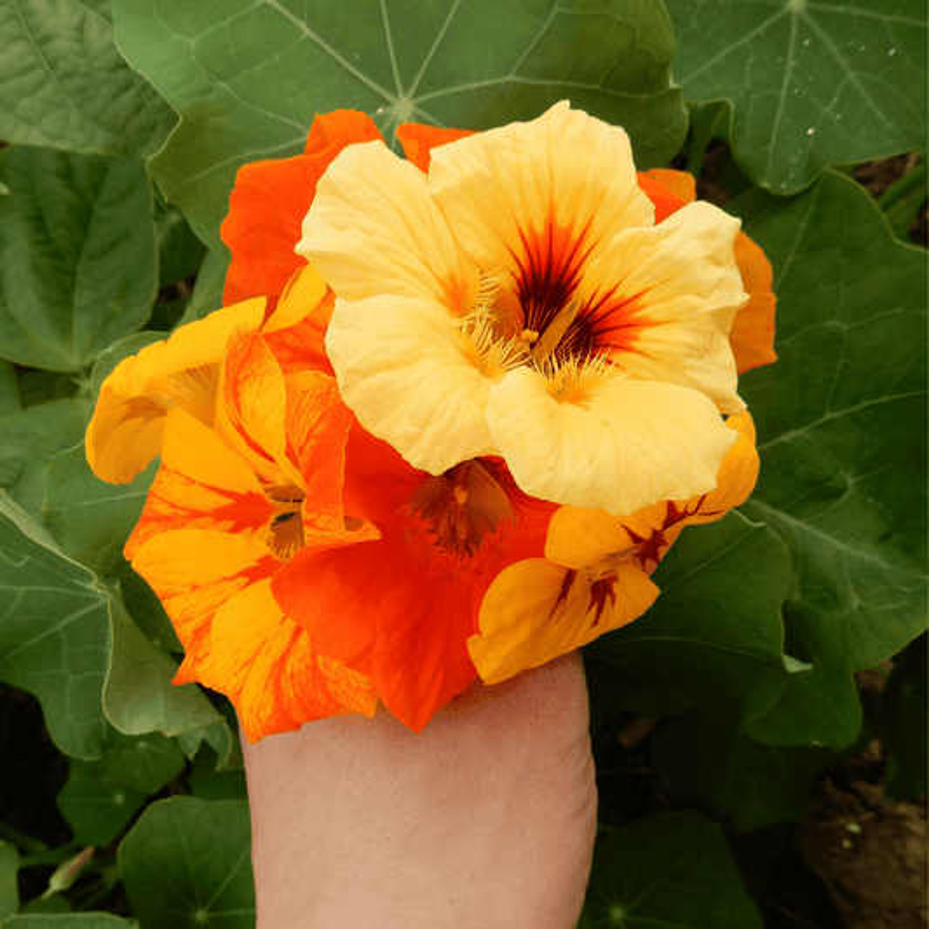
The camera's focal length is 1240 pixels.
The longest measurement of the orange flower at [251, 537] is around 5.7 cm.
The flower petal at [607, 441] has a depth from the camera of 15.5 cm.
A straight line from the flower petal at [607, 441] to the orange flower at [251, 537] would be 5.5 cm long.
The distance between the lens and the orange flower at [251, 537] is 17.8 cm.
